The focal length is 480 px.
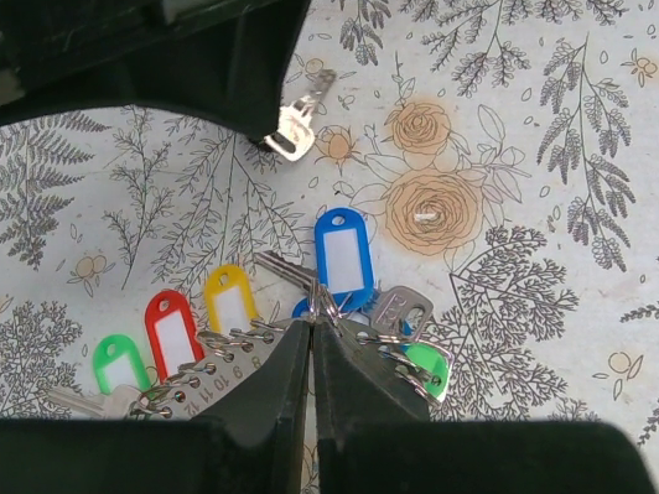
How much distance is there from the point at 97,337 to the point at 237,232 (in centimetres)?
7.9

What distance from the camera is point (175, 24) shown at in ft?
0.375

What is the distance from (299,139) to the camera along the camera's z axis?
0.229m

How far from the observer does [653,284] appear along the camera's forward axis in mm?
178

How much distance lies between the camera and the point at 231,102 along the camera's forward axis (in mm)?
173

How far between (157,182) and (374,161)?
0.106 m

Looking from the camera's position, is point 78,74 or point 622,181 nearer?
point 78,74

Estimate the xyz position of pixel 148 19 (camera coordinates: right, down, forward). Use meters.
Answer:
(-0.042, -0.053, 0.113)

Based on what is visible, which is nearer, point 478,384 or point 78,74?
point 78,74

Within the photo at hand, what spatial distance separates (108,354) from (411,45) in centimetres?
20.2

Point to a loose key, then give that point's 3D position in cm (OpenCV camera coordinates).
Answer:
[294, 131], at (-1.7, -5.4, 23.0)

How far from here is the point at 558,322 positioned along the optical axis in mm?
180

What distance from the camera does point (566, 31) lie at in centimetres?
22.2

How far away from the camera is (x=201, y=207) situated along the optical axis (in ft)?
0.744

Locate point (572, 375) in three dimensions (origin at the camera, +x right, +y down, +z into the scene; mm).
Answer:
(88, 47, 172)

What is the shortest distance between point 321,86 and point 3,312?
190 mm

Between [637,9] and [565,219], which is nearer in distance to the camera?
[565,219]

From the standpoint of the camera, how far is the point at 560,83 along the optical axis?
0.702 feet

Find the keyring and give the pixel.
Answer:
(188, 385)
